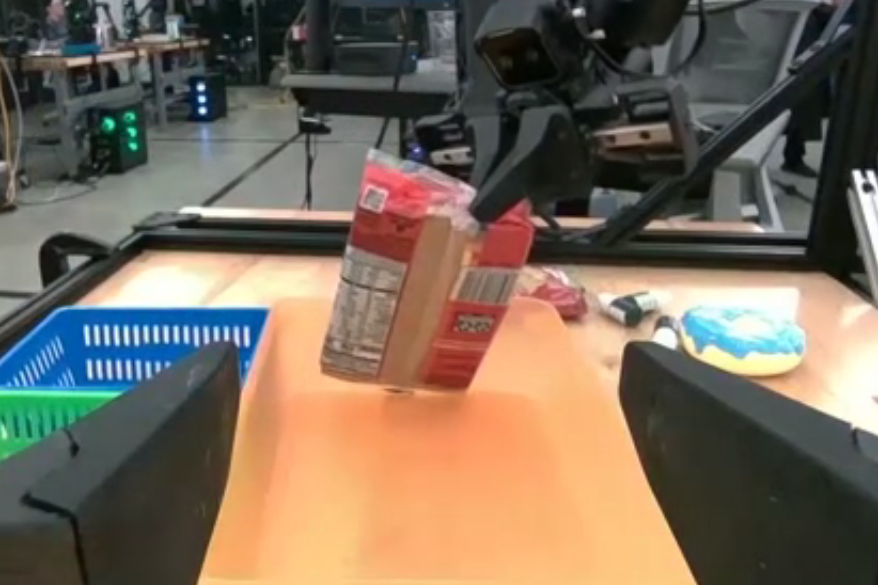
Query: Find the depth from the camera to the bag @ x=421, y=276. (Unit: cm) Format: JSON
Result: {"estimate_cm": 37.1}
